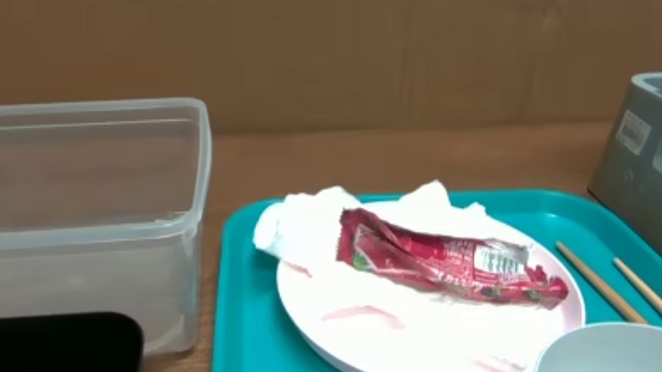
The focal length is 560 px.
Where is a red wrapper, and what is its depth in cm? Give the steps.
Location: (480, 270)
Endpoints: (341, 237), (567, 289)
Size in pixels = sqrt((567 - 341)**2 + (289 - 237)**2) = 232 px
Physical size ~ 13.2 cm
Distance = focal length * physical size / size in pixels = 560 * 13.2 / 232 = 31.9 cm
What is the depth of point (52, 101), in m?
0.605
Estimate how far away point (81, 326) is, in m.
0.297
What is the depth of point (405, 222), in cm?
39.7
